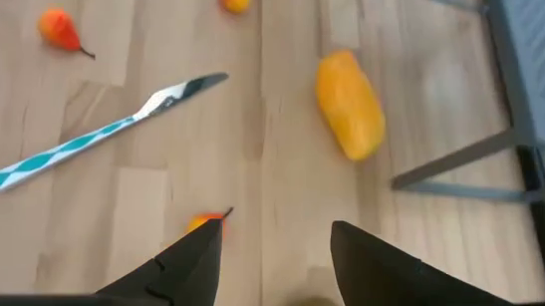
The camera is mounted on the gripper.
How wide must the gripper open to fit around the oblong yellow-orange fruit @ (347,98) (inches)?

Around 2.2 in, I'd say.

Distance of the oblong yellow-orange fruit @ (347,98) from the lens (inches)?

Maybe 12.9 in.

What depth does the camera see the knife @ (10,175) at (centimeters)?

Close to 25.2 cm.

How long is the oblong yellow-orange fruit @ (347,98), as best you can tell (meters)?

0.111 m, roughly.

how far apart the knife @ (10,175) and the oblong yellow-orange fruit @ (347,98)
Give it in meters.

Somewhere around 0.307 m.

